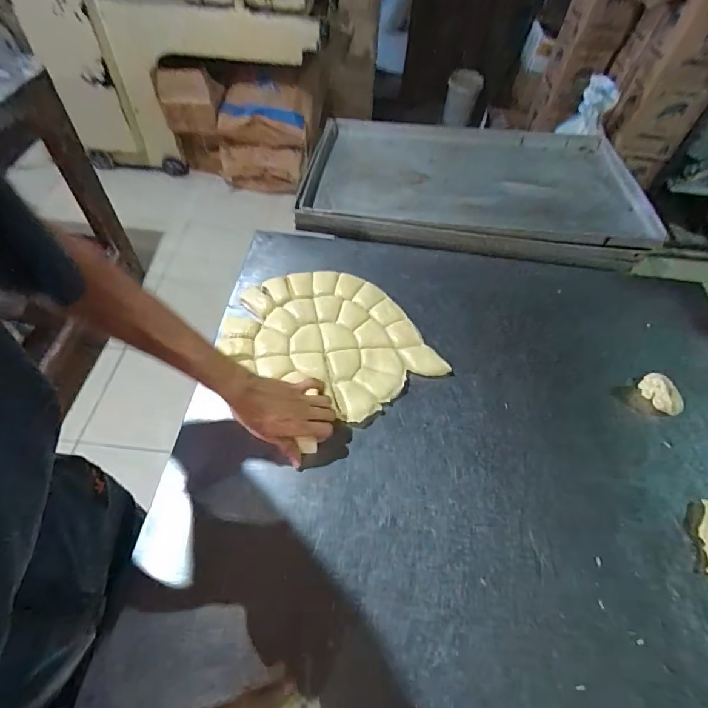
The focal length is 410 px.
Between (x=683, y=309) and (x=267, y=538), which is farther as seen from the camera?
(x=683, y=309)

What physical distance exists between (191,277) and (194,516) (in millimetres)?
1570

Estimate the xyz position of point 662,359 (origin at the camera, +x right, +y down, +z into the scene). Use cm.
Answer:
(50.8, 0.8, 68.1)

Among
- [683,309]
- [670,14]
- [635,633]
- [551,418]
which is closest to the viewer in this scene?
[635,633]

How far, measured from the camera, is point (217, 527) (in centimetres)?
51.8

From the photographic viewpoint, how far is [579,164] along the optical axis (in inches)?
39.28

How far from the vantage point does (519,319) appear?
2.427ft

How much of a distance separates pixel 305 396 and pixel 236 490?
15.1 centimetres

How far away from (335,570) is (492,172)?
925mm

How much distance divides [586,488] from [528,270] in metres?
0.423

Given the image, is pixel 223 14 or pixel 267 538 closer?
pixel 267 538

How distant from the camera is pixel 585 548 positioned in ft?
1.709

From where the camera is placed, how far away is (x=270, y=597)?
0.482 metres

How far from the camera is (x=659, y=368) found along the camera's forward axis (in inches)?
26.52

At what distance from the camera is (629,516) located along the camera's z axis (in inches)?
21.28

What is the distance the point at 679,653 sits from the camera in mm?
459

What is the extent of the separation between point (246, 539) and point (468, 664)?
0.287 m

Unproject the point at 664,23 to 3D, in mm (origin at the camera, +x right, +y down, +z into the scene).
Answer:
(1097, -1170, 1465)

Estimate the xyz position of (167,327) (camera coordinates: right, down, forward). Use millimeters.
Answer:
(-201, -28, 446)

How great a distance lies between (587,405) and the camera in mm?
644

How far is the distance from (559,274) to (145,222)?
180.3cm

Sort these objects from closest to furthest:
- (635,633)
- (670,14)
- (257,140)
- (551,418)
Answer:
(635,633), (551,418), (670,14), (257,140)

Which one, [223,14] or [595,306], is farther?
[223,14]
